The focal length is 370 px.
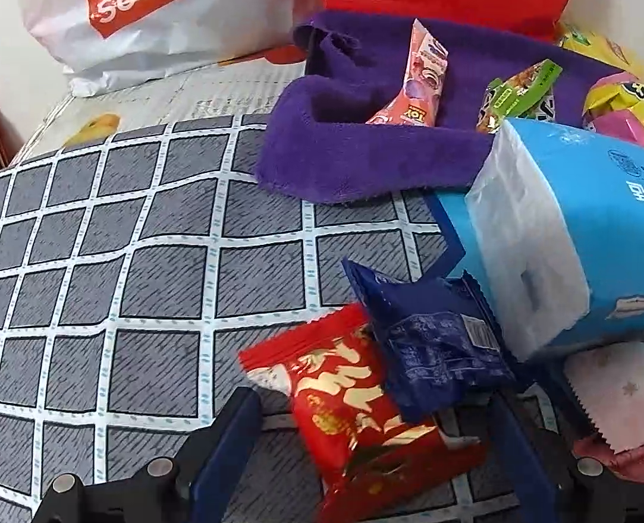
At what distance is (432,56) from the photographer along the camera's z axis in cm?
21.1

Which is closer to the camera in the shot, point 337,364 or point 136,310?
point 337,364

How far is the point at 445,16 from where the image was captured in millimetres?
267

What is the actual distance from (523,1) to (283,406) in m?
0.371

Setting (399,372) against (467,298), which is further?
(467,298)

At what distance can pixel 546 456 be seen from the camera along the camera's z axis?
65 mm

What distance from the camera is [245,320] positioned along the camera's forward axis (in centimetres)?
13.7

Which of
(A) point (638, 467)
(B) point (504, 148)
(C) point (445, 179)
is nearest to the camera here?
(A) point (638, 467)

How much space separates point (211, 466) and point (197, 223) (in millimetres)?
115

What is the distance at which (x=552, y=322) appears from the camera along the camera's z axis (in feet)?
0.309

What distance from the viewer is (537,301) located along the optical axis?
4.08 inches

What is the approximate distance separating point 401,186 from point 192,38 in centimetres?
24.3

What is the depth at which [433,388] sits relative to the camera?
9.4 cm

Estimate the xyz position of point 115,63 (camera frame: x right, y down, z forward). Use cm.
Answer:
(-19.5, -18.4, 26.1)

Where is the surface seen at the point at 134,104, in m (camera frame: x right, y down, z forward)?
(-0.161, -0.133, 0.257)

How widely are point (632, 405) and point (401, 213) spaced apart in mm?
124

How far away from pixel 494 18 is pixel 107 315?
0.371 meters

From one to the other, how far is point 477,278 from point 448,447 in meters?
0.077

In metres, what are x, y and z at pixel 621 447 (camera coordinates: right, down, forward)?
(0.082, 0.051, 0.066)

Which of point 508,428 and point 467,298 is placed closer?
point 508,428

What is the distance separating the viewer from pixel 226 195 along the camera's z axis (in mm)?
173

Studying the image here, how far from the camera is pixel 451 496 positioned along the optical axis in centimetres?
9.4

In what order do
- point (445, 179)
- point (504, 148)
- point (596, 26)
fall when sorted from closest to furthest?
point (504, 148) → point (445, 179) → point (596, 26)
